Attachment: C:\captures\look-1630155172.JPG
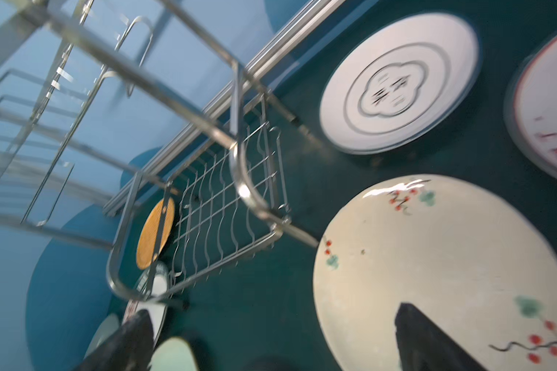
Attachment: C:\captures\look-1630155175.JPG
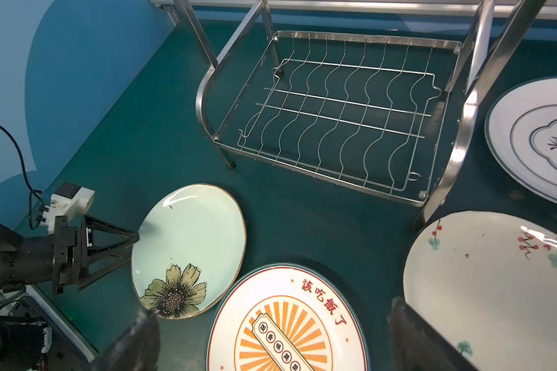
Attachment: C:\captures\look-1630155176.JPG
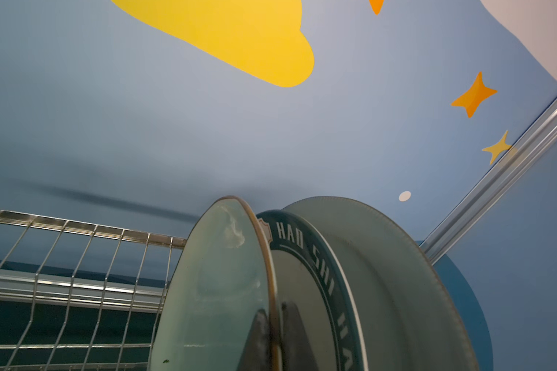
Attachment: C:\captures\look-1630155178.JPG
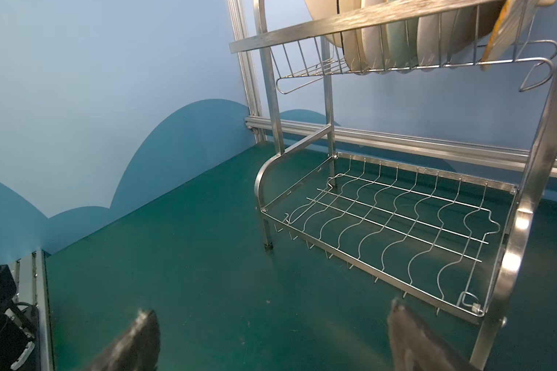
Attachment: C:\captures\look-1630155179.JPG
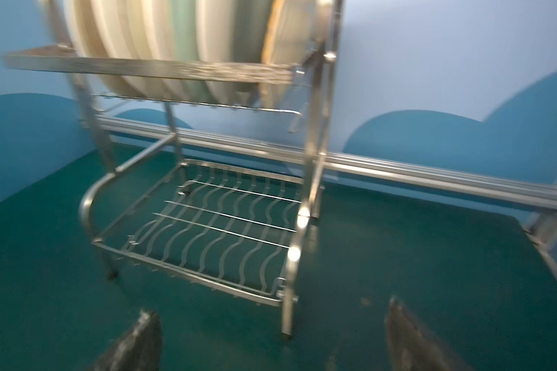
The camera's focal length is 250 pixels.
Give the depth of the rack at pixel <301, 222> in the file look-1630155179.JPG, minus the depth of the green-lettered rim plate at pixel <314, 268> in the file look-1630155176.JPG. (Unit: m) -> 0.154 m.
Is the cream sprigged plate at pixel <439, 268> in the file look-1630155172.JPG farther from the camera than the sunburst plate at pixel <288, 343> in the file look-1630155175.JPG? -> No.
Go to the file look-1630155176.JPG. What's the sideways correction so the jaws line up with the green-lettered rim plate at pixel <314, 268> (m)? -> Right 0.028 m.
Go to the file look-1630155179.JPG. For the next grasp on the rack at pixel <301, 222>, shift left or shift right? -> Right.
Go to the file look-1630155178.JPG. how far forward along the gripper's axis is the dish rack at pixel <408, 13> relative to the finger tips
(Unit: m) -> 0.139 m.
